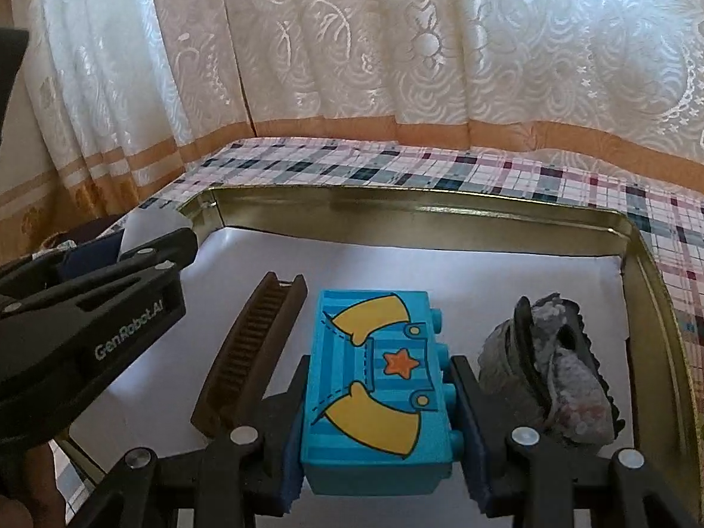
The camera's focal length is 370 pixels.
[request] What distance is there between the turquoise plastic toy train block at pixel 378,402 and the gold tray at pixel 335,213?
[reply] 159 millimeters.
